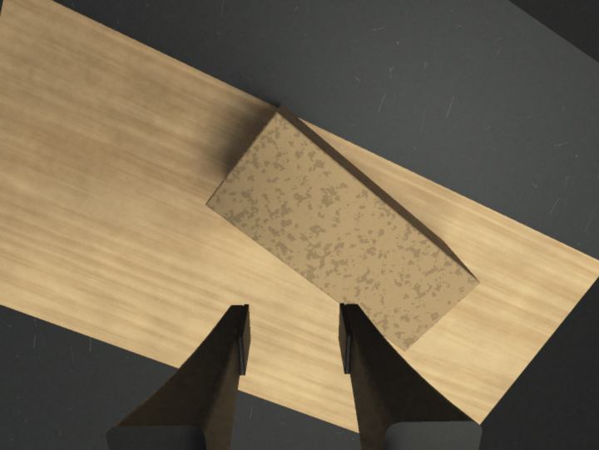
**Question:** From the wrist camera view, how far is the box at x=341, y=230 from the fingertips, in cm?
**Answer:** about 10.6 centimetres

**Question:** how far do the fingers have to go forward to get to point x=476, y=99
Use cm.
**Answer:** about 17.2 centimetres

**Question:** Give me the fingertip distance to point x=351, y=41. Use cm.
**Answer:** about 20.5 centimetres

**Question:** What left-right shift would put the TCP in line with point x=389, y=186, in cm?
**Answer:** 7.3 centimetres to the right

